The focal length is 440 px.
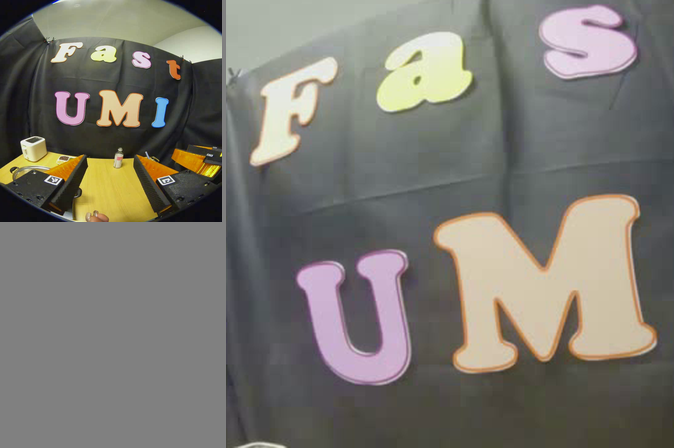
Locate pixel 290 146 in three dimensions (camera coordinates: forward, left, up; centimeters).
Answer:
(102.5, 40.1, 24.1)

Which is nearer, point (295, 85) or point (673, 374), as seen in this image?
point (673, 374)

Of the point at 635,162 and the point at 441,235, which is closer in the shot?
the point at 635,162

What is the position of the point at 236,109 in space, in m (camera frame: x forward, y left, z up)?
(1.144, 0.639, 0.431)

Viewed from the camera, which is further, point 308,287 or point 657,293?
point 308,287

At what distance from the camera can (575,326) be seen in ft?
2.302

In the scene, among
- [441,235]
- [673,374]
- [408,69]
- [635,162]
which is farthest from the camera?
[408,69]

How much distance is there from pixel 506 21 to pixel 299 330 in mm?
926

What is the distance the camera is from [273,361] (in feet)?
3.029

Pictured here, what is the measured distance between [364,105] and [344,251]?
389mm

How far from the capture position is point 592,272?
2.325 feet

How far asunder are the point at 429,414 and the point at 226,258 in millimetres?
697

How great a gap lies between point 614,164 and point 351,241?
1.819 ft

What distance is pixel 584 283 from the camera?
709 mm

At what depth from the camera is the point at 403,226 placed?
2.812 ft

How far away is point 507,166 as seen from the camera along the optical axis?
2.642ft

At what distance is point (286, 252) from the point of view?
955 mm

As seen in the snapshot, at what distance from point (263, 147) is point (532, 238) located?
766 millimetres

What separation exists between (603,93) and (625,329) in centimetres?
51.3

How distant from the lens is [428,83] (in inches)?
36.11

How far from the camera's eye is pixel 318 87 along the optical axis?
1.030 m

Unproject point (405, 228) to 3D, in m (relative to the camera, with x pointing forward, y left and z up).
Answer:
(0.854, 0.089, -0.009)

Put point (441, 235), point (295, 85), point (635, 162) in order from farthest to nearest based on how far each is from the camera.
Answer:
1. point (295, 85)
2. point (441, 235)
3. point (635, 162)
